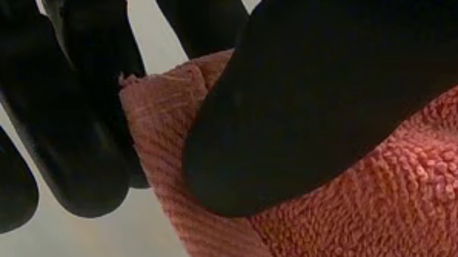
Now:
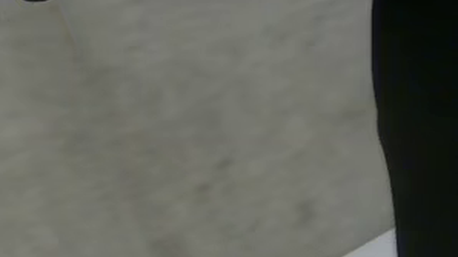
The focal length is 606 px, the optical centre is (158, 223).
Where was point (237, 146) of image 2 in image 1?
out of view
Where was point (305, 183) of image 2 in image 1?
out of view
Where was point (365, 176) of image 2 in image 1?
out of view
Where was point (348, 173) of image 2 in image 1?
out of view
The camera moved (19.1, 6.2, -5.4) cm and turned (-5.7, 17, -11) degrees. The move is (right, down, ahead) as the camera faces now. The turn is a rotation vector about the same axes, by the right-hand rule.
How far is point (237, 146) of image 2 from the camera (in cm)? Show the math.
Same point in image 1: out of view, so can't triangulate
Depth ≈ 72.4 cm
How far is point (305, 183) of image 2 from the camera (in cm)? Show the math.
Same point in image 1: out of view, so can't triangulate
Depth ≈ 75.0 cm
